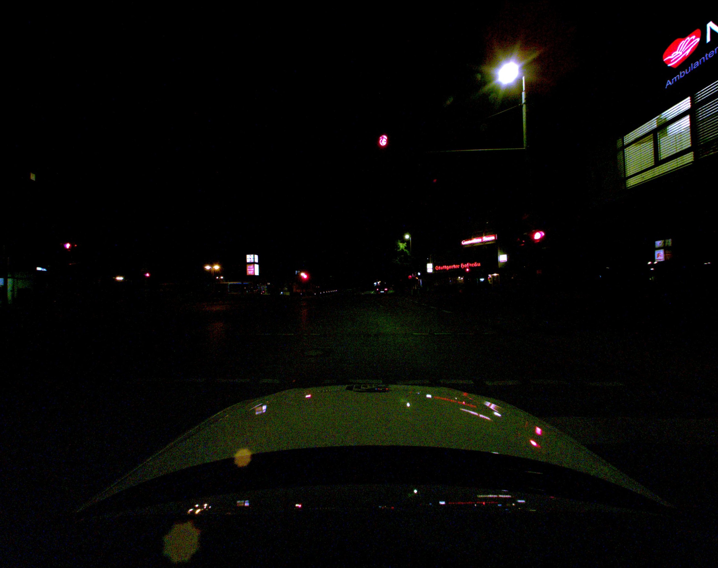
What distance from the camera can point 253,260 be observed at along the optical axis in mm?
30137

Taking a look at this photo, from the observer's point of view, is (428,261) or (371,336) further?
(428,261)

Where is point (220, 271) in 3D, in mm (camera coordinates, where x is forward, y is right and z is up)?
(29391, -15674, 1176)

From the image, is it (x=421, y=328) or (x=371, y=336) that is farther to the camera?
(x=421, y=328)

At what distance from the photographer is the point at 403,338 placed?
24.8 ft

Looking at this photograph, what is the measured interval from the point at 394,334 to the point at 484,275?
32.6 metres

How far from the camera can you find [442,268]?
39.0 metres

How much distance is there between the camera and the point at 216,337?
8.19 metres

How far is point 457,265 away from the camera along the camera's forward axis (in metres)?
37.2

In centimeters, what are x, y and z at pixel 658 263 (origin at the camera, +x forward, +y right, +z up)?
(1337, 1467, 91)

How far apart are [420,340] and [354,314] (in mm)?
7097

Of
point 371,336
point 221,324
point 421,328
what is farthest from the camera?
point 221,324

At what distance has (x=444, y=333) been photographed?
824 centimetres

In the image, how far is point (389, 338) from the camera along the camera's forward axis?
746 cm

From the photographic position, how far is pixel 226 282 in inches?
1956

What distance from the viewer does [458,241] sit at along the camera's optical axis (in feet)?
122

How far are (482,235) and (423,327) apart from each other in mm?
29416

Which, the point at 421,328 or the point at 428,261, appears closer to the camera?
the point at 421,328

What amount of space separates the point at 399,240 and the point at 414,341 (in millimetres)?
31817

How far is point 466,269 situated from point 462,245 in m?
7.32

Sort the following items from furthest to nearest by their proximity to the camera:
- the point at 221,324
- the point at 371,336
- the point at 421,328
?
the point at 221,324, the point at 421,328, the point at 371,336

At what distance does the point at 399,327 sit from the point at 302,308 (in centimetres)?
1050

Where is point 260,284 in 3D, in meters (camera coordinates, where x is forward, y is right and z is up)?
(52.93, -20.43, -0.40)
